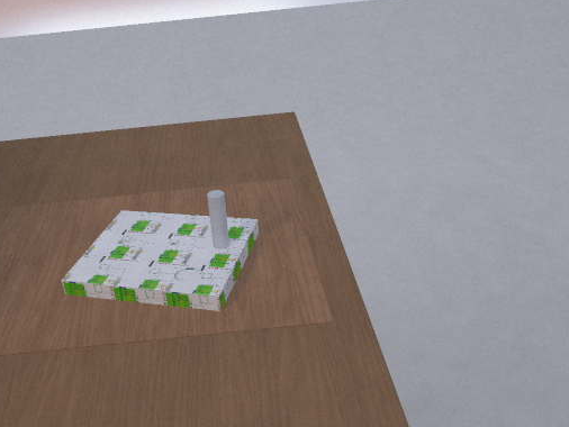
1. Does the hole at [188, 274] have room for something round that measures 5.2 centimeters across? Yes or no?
No.
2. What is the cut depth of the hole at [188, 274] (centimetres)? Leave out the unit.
0.3
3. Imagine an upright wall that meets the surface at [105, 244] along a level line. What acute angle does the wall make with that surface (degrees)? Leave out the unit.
90
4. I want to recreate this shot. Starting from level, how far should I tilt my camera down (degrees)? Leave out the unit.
29
